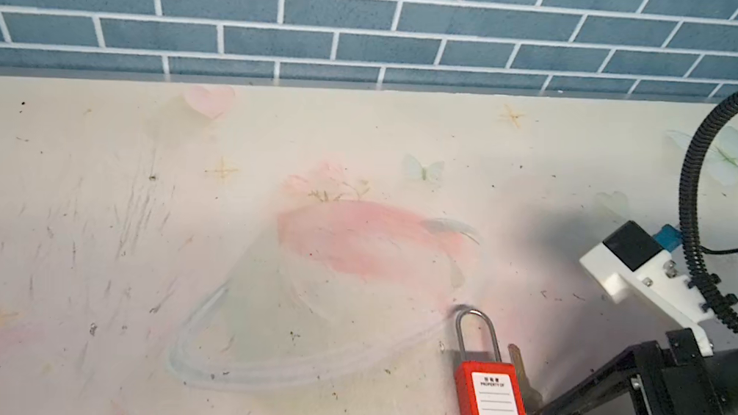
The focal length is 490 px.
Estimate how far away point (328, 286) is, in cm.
39.8
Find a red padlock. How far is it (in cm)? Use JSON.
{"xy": [490, 395], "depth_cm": 33.8}
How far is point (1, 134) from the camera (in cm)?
45.3
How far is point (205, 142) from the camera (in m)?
0.478
